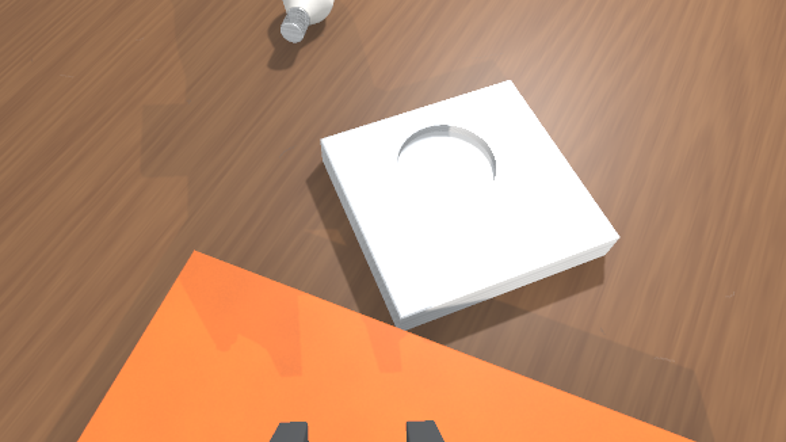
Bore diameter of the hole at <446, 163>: 41 mm
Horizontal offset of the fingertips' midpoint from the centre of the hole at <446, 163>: 126 mm
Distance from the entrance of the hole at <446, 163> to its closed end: 4 mm
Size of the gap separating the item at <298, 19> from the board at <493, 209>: 64 mm
